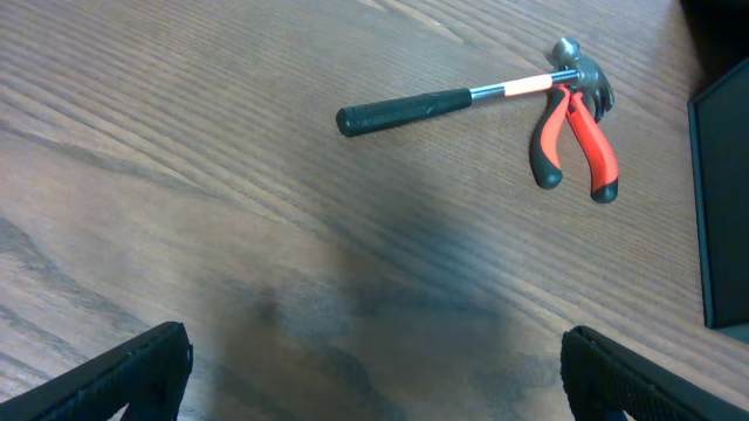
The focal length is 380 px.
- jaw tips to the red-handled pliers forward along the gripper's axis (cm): 18
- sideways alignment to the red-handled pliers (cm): right: 12
